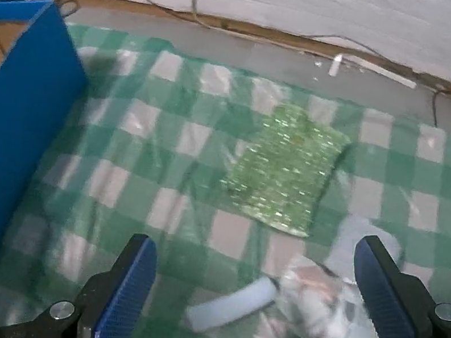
Compared to 0.06 metres, is the glittery green cloth wider? True or false?
Answer:
true
distance camera the pale foam tube
Report lengths in m. Just the number.
Answer:
0.237
